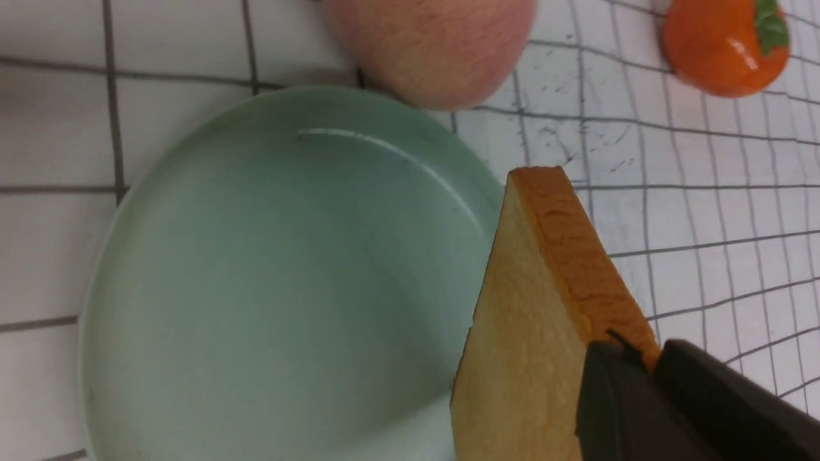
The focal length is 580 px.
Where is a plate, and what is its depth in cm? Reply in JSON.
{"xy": [283, 292], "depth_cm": 21.0}
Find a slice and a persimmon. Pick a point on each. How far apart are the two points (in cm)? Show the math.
Slice: at (553, 298), depth ~ 14.5 cm
Persimmon: at (724, 34), depth ~ 34.8 cm
Offset across the image ~ 20.5 cm
Depth offset = 34.8 - 14.5 = 20.3 cm
Distance = sqrt(offset across the image**2 + depth offset**2) = sqrt(20.5**2 + 20.3**2) = 28.9 cm
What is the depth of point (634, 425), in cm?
8.7
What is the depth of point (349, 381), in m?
0.221
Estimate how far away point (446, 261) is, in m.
0.256
